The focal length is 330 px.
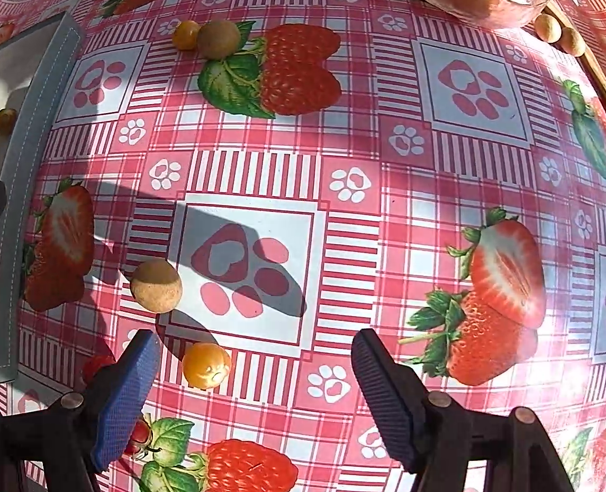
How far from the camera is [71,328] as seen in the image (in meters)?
0.151

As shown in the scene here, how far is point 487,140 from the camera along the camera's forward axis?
0.520 feet

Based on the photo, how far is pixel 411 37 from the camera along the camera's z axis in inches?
6.80

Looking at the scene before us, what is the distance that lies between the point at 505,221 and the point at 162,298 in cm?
17.6

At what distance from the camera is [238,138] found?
16.4 cm

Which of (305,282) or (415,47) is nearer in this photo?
(305,282)

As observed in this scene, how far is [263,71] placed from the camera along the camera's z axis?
17.2cm

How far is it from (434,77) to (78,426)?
22.7 cm

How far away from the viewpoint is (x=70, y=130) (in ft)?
0.567

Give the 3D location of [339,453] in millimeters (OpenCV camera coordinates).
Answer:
(21, 100, 135)

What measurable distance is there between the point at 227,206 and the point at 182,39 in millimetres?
118

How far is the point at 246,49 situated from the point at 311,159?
0.293ft

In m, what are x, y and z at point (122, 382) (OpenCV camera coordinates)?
(-0.049, 0.038, 0.074)

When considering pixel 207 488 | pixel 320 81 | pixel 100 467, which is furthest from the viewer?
pixel 320 81

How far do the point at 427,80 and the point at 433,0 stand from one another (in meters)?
0.073

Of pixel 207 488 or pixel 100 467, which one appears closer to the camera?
pixel 100 467

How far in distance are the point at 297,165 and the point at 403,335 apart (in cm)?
9.7

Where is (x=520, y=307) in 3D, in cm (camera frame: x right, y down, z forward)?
(11.6, 3.1, 14.2)

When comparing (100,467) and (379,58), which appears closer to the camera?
(100,467)

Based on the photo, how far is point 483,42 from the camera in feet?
0.562

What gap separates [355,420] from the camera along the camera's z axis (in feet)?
0.452

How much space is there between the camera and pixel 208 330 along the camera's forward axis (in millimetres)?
148

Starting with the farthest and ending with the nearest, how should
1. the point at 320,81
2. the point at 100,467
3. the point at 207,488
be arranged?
the point at 320,81 → the point at 207,488 → the point at 100,467
